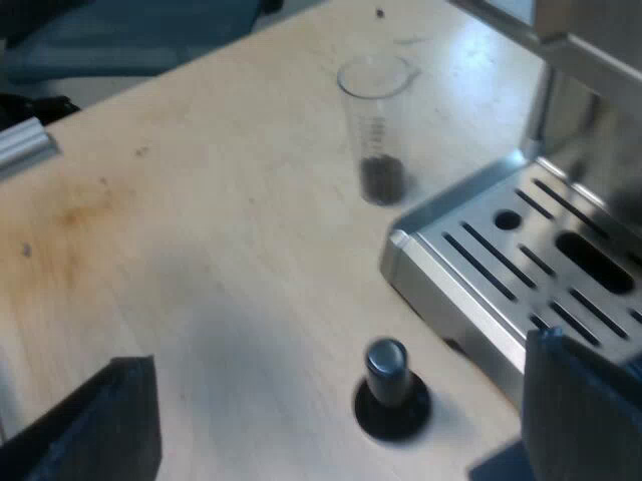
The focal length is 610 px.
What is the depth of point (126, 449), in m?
0.09
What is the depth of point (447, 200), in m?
0.43
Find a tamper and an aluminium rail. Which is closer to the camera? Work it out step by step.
Tamper: pixel (389, 386), depth ~ 35.1 cm
Aluminium rail: pixel (25, 145), depth ~ 59.3 cm
Comparison: 35.1 < 59.3
Answer: tamper
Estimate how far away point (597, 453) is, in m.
0.09
